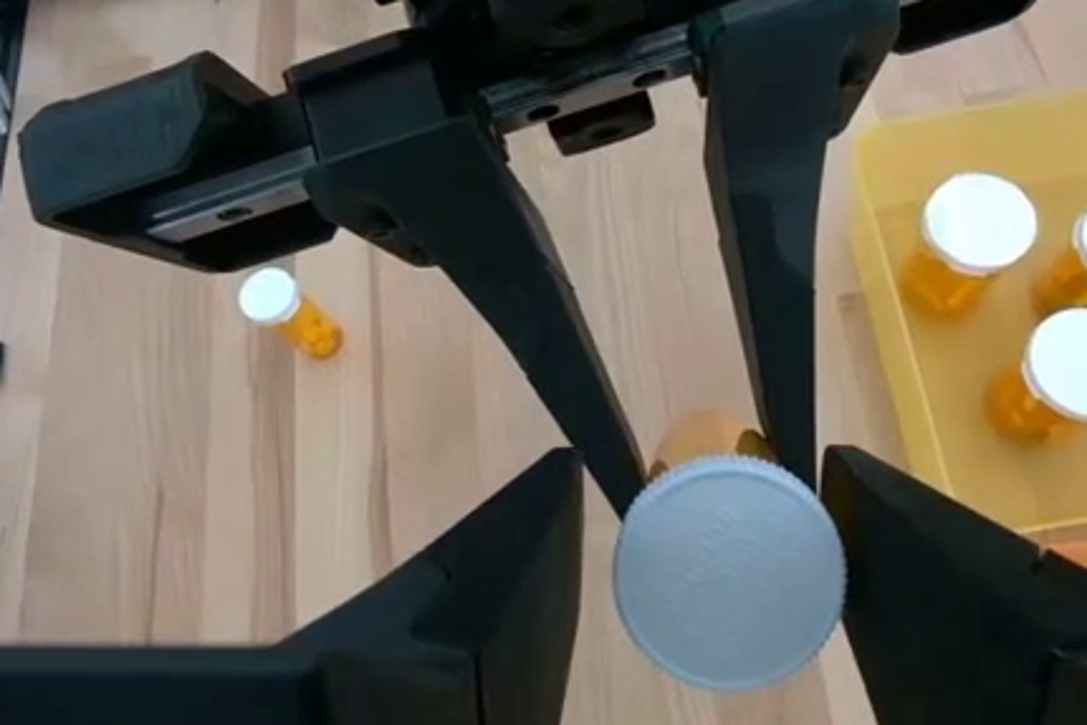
Question: If depth keying removed only the more distant of the cap near (731, 569) and the bottle near (979, 218), would the bottle near (979, 218) disappear from the picture?
A) yes
B) no
Answer: A) yes

Question: Which direction, left or right in the image, do you nudge the bottle near (979, 218) to move it nearer the cap near (731, 569)?
A) right
B) left
Answer: B) left

Question: If the camera had to face the cap near (731, 569) squarely, which way would it rotate, left or right?
A) right
B) left
Answer: A) right

Question: If a crop mistakenly cut the bottle near (979, 218) out of the photo, which half was removed, left or right?
A) left
B) right
Answer: B) right

